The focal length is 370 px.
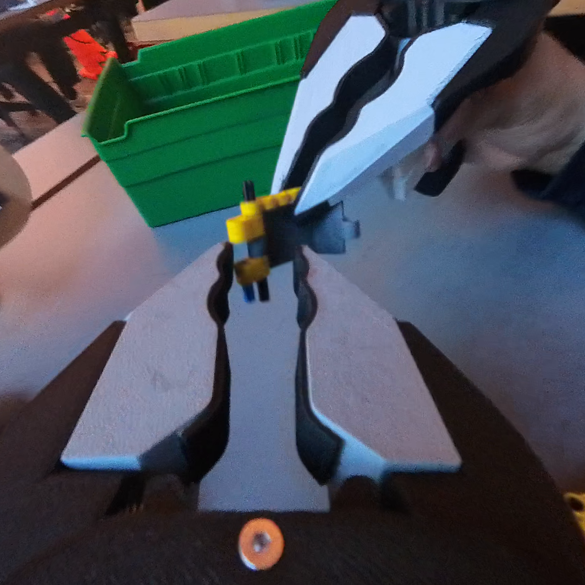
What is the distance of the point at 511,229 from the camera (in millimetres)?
287

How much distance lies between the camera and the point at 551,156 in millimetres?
244

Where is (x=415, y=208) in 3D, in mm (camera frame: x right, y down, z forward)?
(100, -70, 318)

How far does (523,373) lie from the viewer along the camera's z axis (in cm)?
21.4

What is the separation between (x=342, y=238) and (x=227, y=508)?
0.14m

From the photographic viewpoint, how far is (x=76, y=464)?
0.06 m

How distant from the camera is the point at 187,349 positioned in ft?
0.28

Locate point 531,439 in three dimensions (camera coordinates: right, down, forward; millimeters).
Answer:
(114, 71, 192)

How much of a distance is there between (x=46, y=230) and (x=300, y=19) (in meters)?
0.37

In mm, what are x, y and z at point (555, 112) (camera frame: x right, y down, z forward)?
(141, -98, 213)

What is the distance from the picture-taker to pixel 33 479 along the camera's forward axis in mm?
58

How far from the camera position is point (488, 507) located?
0.06 metres

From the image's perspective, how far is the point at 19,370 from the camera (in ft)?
0.83

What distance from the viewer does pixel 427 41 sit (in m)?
0.15

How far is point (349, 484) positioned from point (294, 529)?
1.3 centimetres
